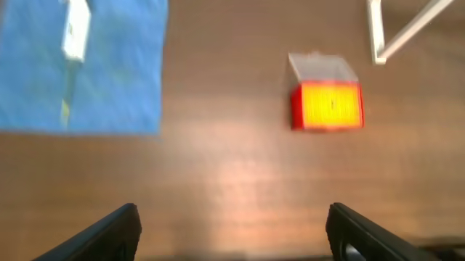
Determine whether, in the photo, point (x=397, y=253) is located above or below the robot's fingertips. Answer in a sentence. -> Point (x=397, y=253) appears below the robot's fingertips in the photo.
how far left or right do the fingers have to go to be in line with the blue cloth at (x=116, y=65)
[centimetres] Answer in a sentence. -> Measured sideways from the fingers, the position of the blue cloth at (x=116, y=65) is 23.7 centimeters to the left.
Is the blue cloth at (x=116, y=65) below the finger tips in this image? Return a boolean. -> False.
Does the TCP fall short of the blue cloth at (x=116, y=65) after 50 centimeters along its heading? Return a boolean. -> false
